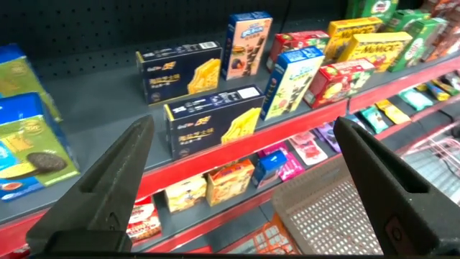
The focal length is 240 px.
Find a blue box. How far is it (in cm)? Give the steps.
Position in the image: (180, 69)
Edges: (142, 78), (220, 66)
Size in pixels = sqrt((220 - 142)**2 + (78 - 66)**2) = 79 px
Actual size ~ 17.1 cm
Depth = focal length * actual size / size in pixels = 240 * 17.1 / 79 = 51.9 cm
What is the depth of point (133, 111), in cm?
48.8
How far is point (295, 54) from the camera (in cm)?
40.3
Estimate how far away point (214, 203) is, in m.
0.838
